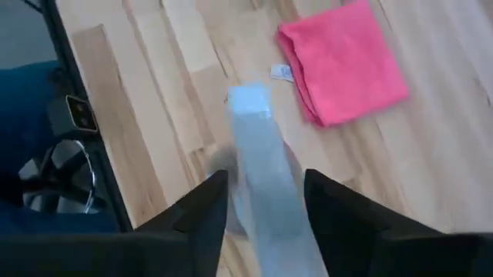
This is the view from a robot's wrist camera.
Which half of a non-mirrored copy of this photo contains the microfiber cloth at pixel (347,72), right or left?
right

Which way should I slide the picture under the crop box to centre the microfiber cloth at pixel (347,72), left or right?
left

